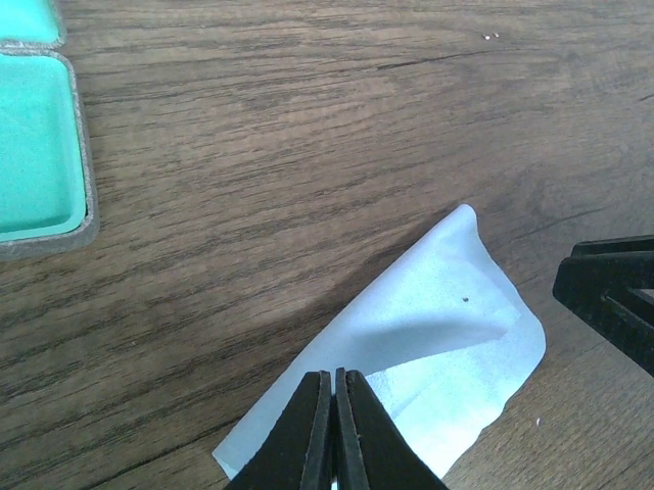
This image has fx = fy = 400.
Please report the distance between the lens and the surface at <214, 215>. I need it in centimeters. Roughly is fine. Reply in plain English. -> Relative to the camera, the surface at <214, 215> sits at a depth of 15 centimetres.
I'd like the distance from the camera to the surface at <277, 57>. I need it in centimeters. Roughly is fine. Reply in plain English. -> The distance between the lens and the surface at <277, 57> is 18 centimetres.
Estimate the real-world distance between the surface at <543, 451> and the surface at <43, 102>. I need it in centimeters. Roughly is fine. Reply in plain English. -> The surface at <543, 451> and the surface at <43, 102> sit about 24 centimetres from each other.
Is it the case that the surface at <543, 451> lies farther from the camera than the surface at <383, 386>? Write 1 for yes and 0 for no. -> 1
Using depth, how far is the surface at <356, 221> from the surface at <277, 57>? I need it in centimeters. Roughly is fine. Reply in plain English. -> A straight line from the surface at <356, 221> to the surface at <277, 57> would be 8 centimetres long.
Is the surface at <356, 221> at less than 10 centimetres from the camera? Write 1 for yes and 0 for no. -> 0
